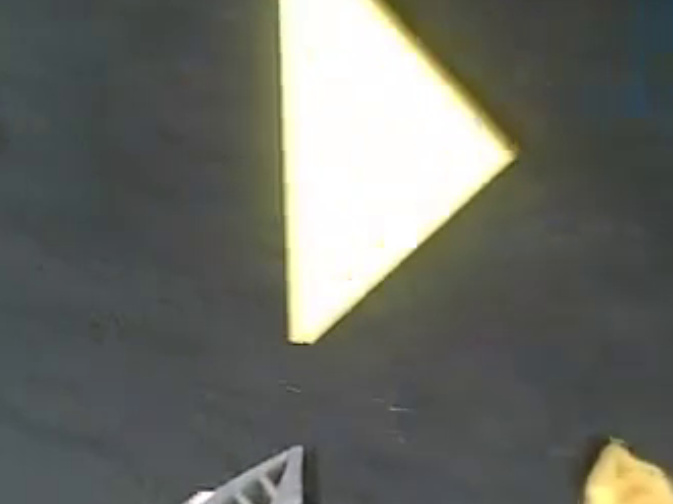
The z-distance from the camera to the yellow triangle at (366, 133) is 9in.
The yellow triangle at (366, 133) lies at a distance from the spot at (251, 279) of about 2in.
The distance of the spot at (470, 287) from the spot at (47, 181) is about 4in.
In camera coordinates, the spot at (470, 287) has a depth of 9in.
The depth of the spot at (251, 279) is 9in.
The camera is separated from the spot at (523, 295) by 9in.
